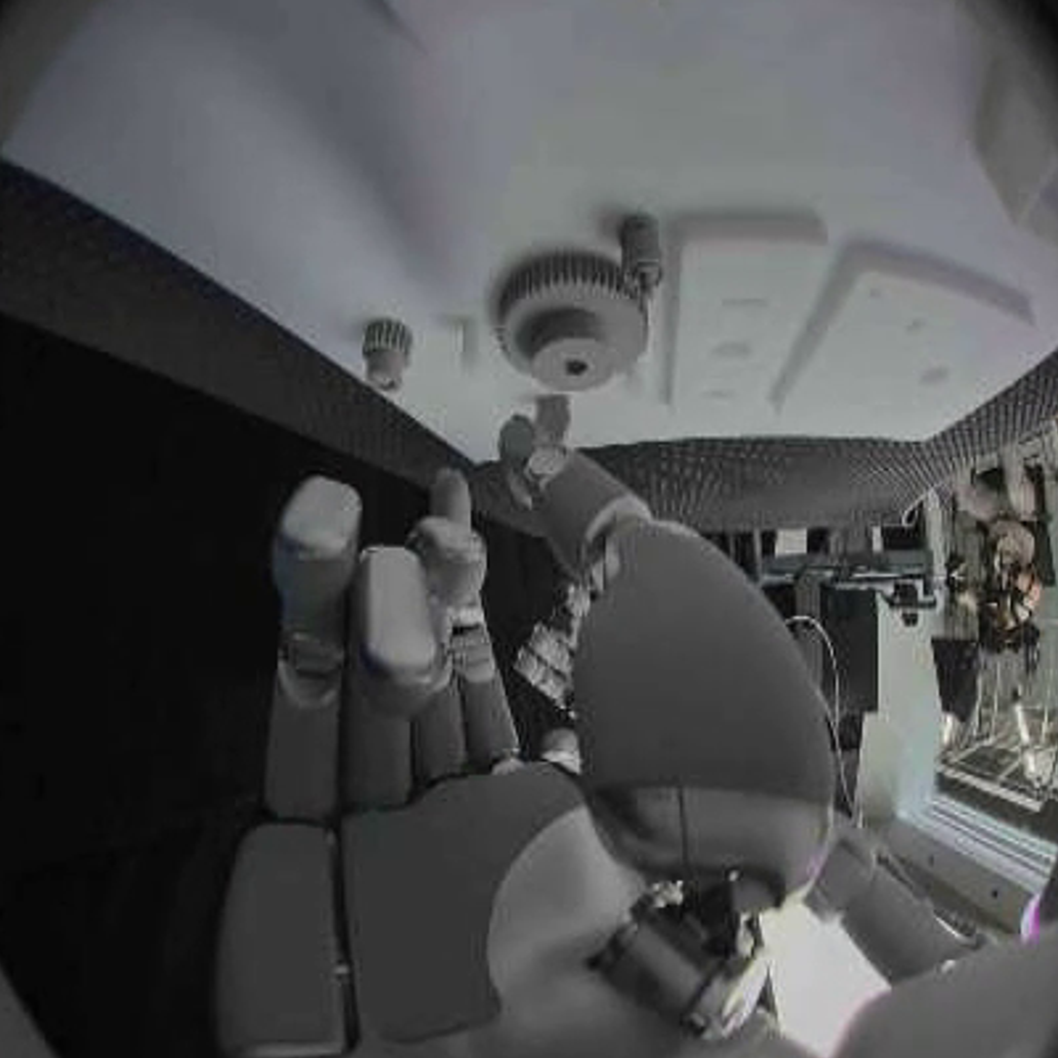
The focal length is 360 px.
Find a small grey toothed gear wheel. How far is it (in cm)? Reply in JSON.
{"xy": [572, 324], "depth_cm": 11.5}
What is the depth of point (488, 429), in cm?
23.9
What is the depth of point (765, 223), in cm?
7.4
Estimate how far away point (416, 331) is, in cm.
14.0
